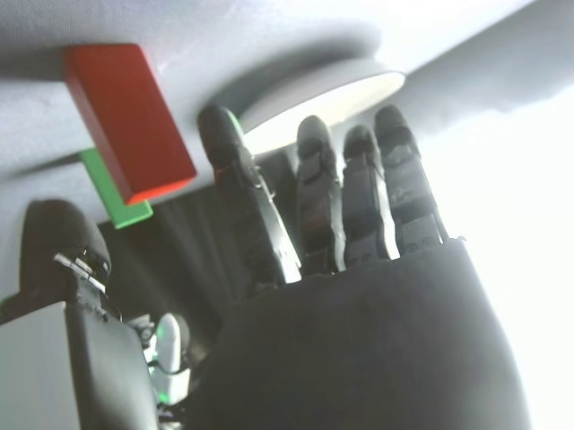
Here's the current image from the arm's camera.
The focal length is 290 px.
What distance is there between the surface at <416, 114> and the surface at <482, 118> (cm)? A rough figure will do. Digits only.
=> 10
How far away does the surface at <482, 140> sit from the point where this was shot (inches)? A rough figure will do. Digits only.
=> 18
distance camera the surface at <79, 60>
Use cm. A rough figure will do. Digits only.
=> 11
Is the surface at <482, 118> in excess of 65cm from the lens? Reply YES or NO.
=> NO.
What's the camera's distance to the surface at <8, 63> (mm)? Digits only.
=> 100
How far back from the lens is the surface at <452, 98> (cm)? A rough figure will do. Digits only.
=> 46
